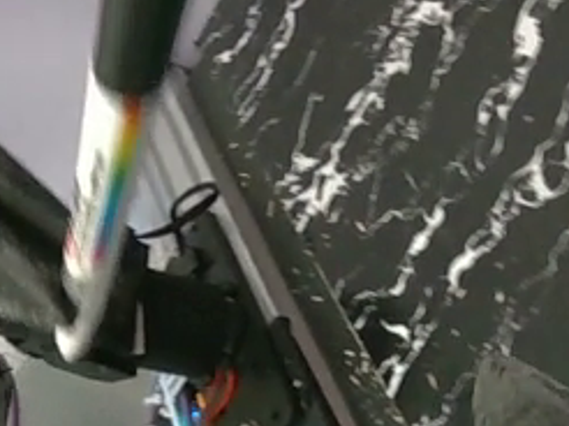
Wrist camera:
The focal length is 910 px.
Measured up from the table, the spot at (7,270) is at 25.7 centimeters.
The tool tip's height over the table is 23.4 centimeters.
